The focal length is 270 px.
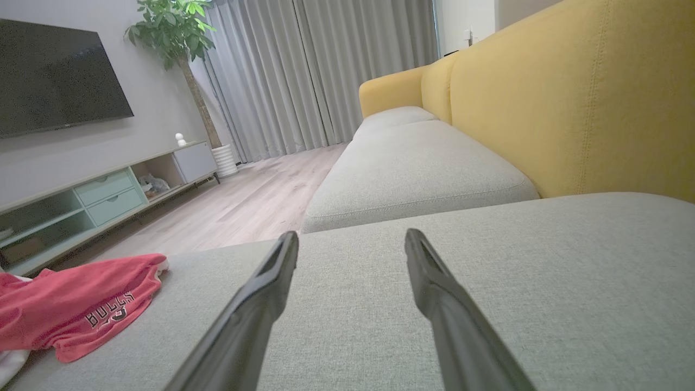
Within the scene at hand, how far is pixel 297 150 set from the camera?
382.9 centimetres

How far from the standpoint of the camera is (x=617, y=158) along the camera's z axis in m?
0.454

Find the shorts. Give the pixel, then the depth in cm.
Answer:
[82,310], 32.7 cm

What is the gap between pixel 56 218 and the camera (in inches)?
61.59

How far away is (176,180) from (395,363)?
2.934 m

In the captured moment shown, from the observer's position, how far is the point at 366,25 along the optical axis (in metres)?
3.103

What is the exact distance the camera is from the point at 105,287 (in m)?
0.348

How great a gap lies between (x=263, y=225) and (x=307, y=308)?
138.2 centimetres

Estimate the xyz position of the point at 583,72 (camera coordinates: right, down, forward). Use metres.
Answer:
(0.402, -0.247, 0.437)

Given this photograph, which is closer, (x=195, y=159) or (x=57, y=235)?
(x=57, y=235)

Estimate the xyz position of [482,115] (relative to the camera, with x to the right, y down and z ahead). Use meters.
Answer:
(0.475, -0.359, 0.934)

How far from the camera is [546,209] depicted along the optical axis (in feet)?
1.235

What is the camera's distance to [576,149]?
48.7 centimetres

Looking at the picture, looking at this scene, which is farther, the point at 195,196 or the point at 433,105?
the point at 195,196

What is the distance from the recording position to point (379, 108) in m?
2.708

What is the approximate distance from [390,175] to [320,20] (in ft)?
10.975

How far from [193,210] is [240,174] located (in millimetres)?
1140
